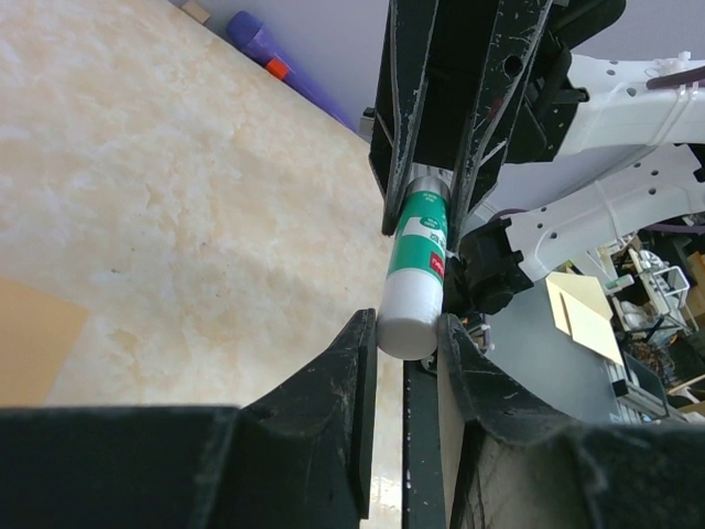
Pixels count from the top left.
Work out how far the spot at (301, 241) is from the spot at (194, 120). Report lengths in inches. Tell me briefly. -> ~6.7 inches
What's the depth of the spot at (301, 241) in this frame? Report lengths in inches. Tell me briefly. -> Roughly 21.2 inches from the viewpoint.
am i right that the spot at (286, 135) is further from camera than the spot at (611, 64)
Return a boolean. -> true
